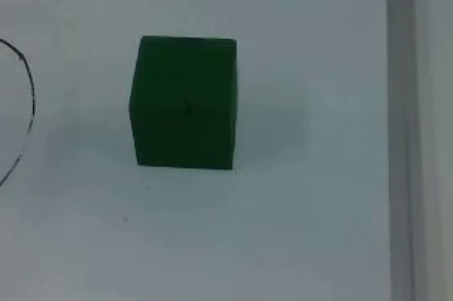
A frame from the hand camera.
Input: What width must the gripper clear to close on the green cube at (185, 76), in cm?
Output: Approximately 5.0 cm
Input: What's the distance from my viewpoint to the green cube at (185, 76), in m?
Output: Approximately 0.434 m
